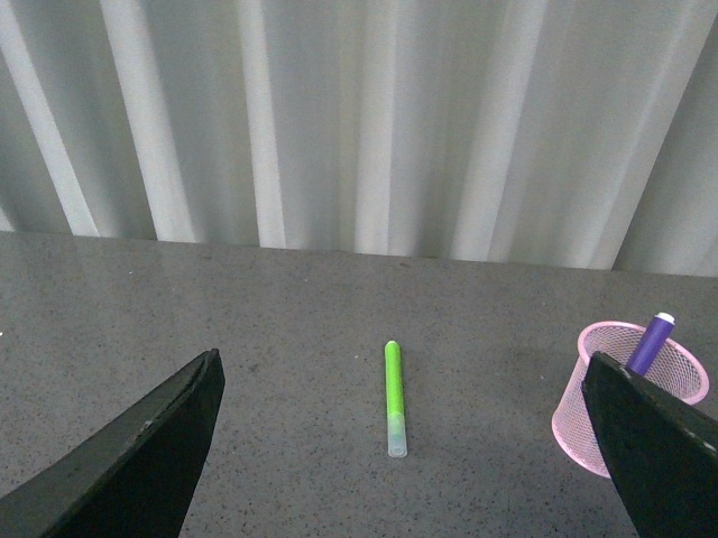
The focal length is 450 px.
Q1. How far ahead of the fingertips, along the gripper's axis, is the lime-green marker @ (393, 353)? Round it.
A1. 29 cm

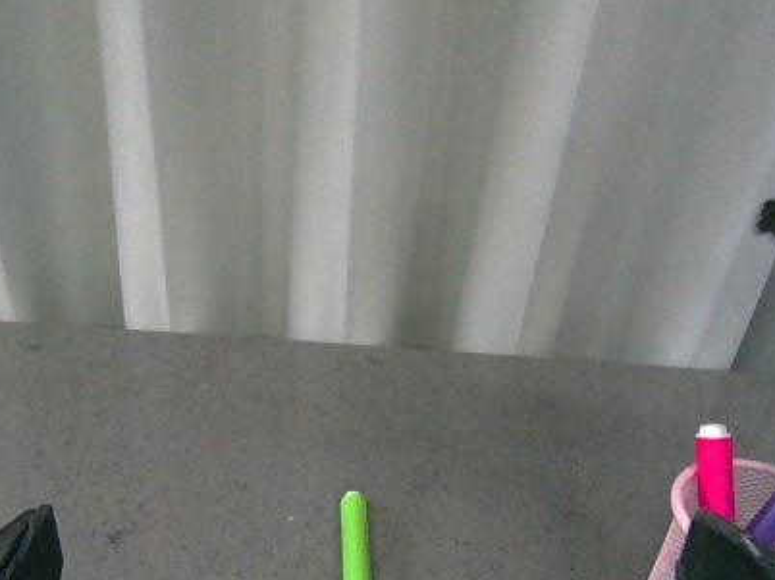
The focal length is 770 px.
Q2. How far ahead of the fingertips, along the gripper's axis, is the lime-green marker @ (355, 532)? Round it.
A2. 27 cm

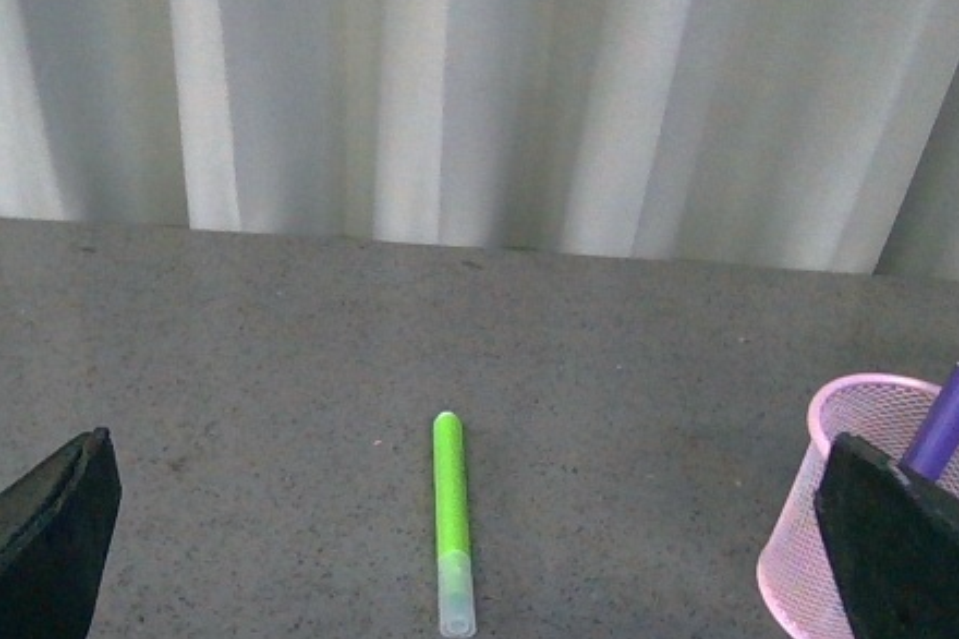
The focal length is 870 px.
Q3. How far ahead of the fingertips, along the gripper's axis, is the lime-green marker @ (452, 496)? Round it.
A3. 24 cm

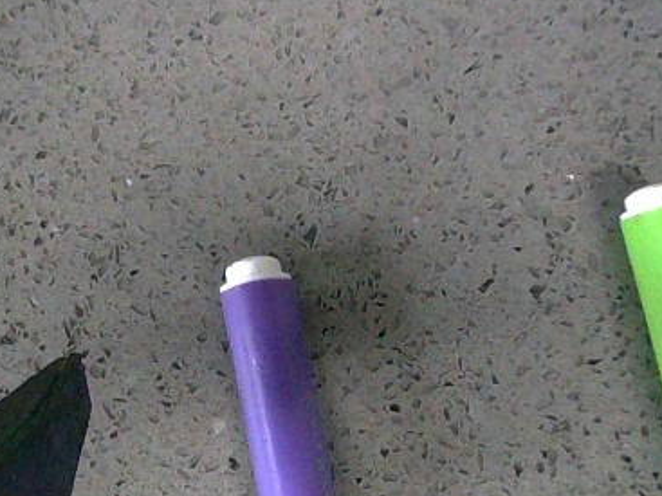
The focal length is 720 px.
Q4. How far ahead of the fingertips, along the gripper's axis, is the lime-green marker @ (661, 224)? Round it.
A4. 5 cm

